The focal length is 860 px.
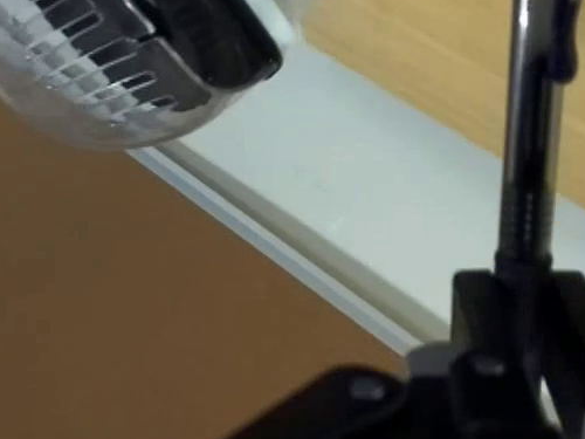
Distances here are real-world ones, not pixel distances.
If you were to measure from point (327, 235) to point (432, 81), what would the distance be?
17.5 cm

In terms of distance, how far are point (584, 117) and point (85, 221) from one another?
18.87 inches

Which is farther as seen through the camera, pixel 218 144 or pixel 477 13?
pixel 218 144

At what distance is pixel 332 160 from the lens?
0.828 m

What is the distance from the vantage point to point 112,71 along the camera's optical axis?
348 millimetres

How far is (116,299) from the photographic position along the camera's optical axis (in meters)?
0.803

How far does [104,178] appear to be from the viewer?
2.837 feet

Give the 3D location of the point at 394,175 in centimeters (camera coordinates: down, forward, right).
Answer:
(-4.2, 80.8, 9.8)

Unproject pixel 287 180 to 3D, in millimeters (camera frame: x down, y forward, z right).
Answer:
(-37, 832, -4)

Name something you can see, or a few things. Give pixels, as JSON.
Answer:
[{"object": "pen", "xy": [532, 20]}]

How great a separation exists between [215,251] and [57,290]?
152mm

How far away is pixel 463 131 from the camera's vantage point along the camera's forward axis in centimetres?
76.3

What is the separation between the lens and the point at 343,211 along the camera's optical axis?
2.645ft

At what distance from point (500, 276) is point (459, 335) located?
0.016 m

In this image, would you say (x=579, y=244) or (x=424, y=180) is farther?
(x=424, y=180)

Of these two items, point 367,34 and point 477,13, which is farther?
point 367,34

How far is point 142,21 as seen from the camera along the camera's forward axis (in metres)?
0.326

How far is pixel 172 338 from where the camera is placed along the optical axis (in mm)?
775
